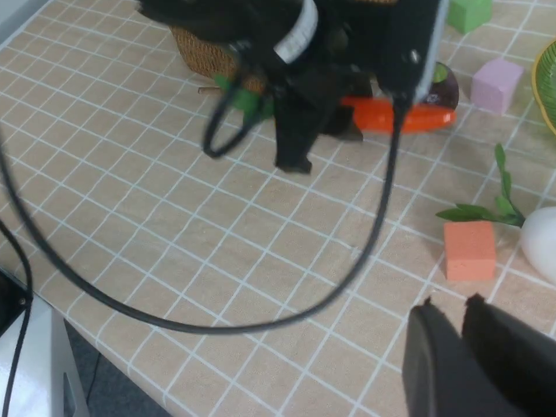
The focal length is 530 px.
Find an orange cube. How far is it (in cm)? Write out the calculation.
Pixel: (467, 235)
Edge pixels: (469, 222), (471, 280)
Size in the image = √((471 − 469)² + (280 − 222)²) = 58 px
Physical size ≈ 4.8 cm
Distance = focal length × physical size / size in the image = 530 × 4.8 / 58 = 43.9 cm
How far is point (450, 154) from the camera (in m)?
0.516
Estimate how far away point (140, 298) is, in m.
0.528
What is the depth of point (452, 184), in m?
0.497
